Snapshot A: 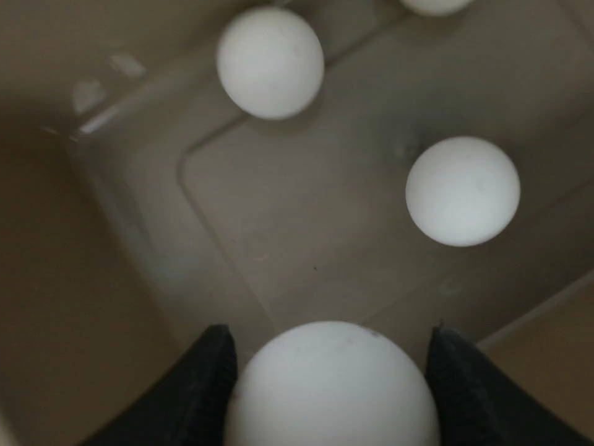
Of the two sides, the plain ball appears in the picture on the right.
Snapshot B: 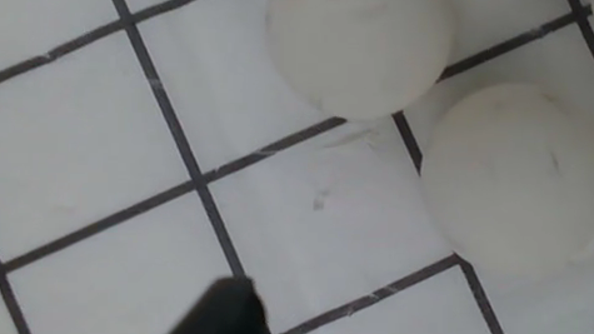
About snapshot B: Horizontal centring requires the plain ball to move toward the left.
